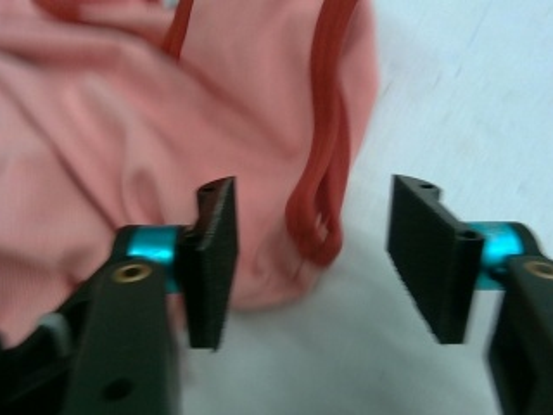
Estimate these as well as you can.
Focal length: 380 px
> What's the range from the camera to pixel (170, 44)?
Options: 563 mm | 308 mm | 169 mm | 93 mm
169 mm
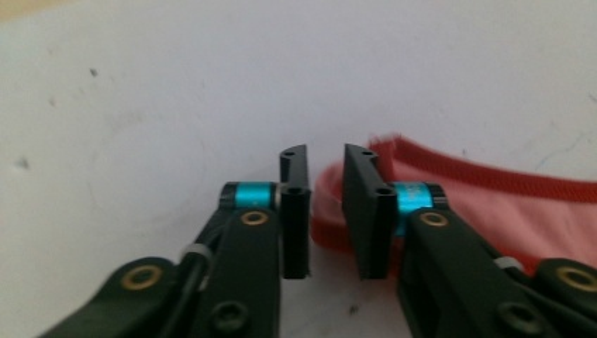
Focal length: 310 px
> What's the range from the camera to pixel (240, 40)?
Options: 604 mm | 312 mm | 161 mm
161 mm
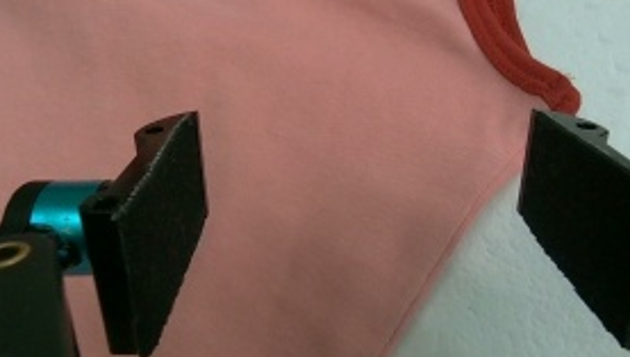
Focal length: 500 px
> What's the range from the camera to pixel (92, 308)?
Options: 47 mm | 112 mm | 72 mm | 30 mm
112 mm
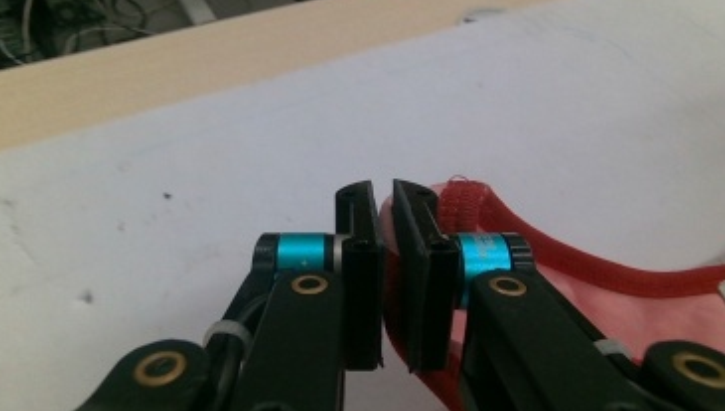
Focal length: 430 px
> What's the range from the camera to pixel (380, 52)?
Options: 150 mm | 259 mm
259 mm
